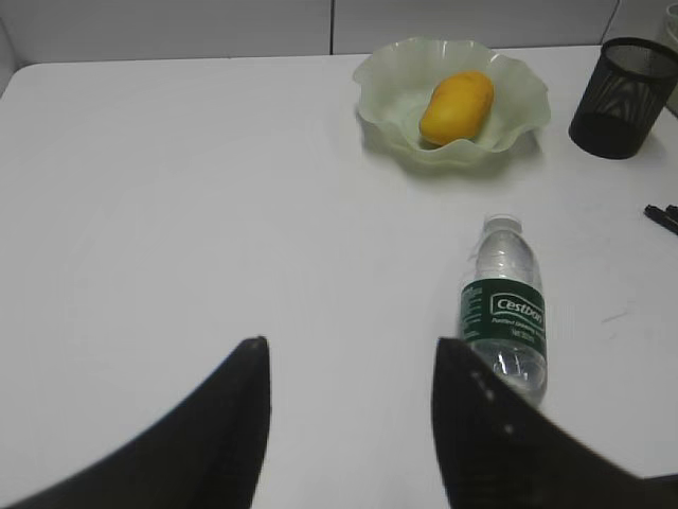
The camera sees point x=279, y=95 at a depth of 25 in.
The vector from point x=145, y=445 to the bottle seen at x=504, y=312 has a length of 12 in.
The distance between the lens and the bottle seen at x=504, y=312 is 14 in.
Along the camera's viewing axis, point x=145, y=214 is 19 in out.
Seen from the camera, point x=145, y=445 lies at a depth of 3 in.
